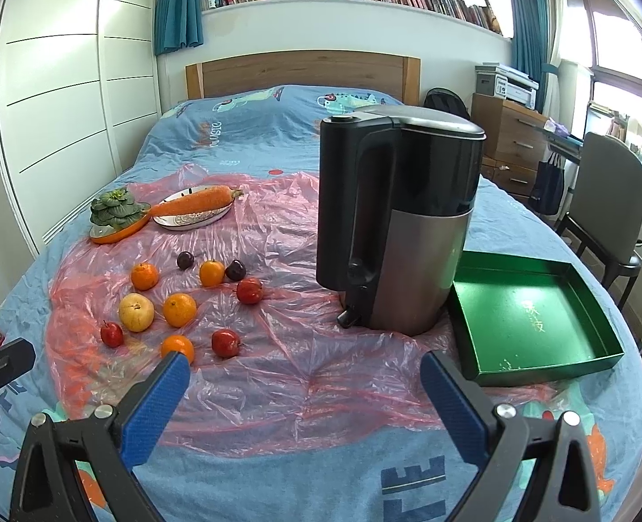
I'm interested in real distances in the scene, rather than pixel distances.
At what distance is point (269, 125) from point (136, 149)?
968 mm

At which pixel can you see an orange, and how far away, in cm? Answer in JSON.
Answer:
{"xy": [178, 310], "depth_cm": 30.1}

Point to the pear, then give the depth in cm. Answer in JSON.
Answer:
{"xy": [136, 311], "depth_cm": 28.9}

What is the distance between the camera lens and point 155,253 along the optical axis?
421 millimetres

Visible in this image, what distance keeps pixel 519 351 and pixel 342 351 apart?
0.232 meters

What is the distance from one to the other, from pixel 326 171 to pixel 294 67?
172.0cm

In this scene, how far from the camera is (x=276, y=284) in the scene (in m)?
0.362

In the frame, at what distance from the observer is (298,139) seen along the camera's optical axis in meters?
1.057

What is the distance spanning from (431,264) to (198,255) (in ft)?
1.151

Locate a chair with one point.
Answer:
(606,196)

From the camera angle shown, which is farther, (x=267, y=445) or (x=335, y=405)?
(x=335, y=405)

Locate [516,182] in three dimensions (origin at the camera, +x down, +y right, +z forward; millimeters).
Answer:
(-554, 1362, 1489)

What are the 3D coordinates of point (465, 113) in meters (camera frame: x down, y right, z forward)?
(-1.016, 1.003, 1.495)

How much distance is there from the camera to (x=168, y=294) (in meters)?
0.346

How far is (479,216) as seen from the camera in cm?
54.3

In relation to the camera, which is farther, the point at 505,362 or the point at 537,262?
the point at 537,262

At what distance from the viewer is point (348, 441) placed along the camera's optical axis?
0.658ft

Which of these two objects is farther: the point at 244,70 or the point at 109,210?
the point at 244,70

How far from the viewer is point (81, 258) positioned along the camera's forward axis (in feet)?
1.323

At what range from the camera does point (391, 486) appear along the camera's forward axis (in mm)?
167

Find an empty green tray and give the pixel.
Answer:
(532, 365)
